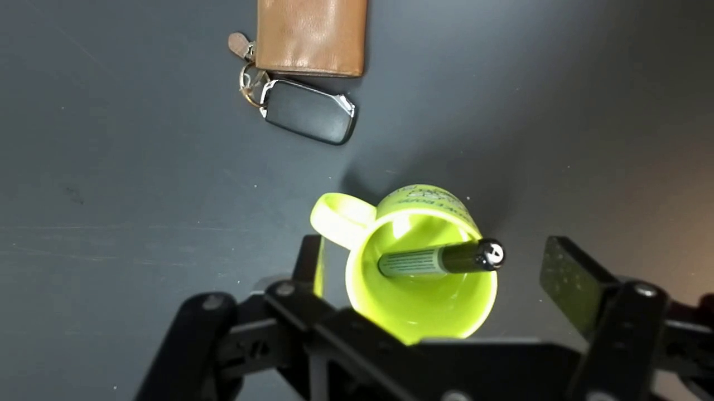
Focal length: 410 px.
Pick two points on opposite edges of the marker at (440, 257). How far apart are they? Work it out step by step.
True size ≈ 1.6 cm
Endpoints: (440, 245), (442, 273)
Apparent size = √((442 - 440)² + (273 - 245)²) = 28 px
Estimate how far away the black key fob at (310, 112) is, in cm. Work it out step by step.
True size ≈ 7.4 cm
Endpoints: (260, 99), (353, 124)
Apparent size = √((353 - 260)² + (124 - 99)²) = 96 px
Depth = focal length · true size / apparent size = 410 · 7.4 / 96 = 31.6 cm
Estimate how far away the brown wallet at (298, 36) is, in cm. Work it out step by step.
True size ≈ 7.7 cm
Endpoints: (256, 35), (364, 38)
Apparent size = √((364 - 256)² + (38 - 35)²) = 108 px
Depth = focal length · true size / apparent size = 410 · 7.7 / 108 = 29.2 cm
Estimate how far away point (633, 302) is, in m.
0.11
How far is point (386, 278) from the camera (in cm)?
30.7
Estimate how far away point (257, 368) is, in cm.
11.5
